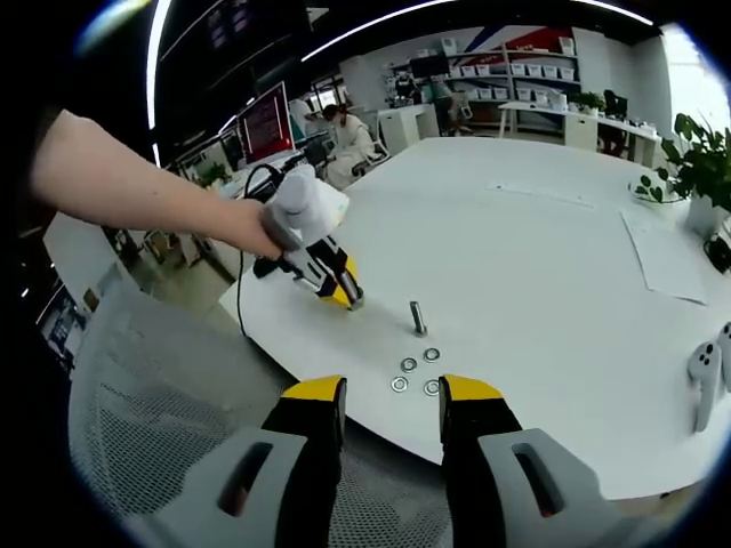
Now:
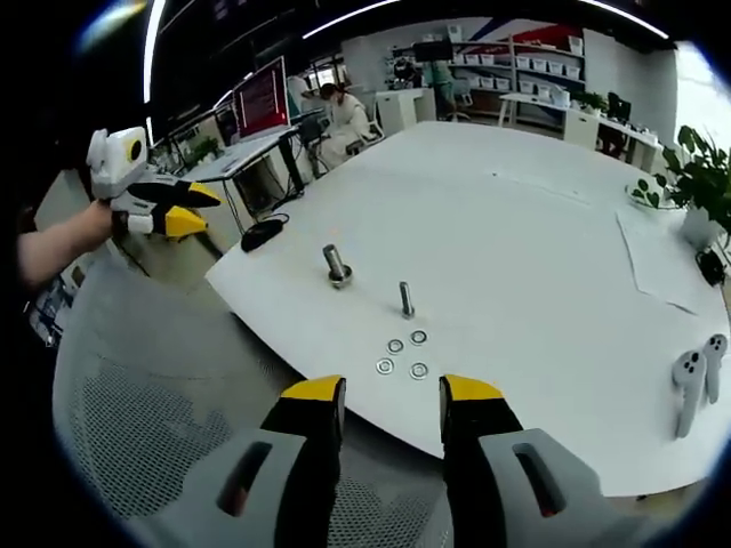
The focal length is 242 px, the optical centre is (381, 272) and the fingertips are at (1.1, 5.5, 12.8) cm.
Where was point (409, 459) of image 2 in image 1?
[427, 475]
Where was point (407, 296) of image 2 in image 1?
[418, 315]
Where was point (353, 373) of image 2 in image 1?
[368, 392]
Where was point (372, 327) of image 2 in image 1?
[385, 346]
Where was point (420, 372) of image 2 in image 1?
[435, 389]
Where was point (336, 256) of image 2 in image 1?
[348, 278]
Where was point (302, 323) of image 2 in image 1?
[316, 345]
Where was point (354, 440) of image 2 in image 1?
[373, 457]
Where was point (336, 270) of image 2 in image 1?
[348, 292]
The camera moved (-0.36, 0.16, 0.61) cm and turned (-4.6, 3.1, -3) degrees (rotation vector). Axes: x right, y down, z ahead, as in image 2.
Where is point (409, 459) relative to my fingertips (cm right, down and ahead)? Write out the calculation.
In image 1: (427, 475)
Lens distortion: too large to triangulate
Depth by eye: about 19.0 cm
Right of the camera: about 2.8 cm
Down from the camera: about 19.1 cm
Offset = (right, down, depth) - fingertips = (2.8, 19.1, 19.0) - (1.1, 5.5, 12.8) = (1.7, 13.6, 6.2) cm
Would the fingertips close on that exact spot? no
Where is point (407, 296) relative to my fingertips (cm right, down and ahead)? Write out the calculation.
In image 1: (418, 315)
Lens distortion: small
With the camera's turn undone = (418, 315) rotated by (4.6, -3.1, 3) degrees = (403, 296)
Disparity in x = 403 - 407 = -4 px, too small to triangulate
Depth by eye: about 27.2 cm
Right of the camera = (x - centre x) * depth / focal length = (407 - 381) * 27.2 / 242 = 2.9 cm
Down from the camera = (y - centre y) * depth / focal length = (296 - 272) * 27.2 / 242 = 2.7 cm
Offset = (right, down, depth) - fingertips = (2.9, 2.7, 27.2) - (1.1, 5.5, 12.8) = (1.8, -2.8, 14.4) cm
Would the fingertips close on that exact spot? no
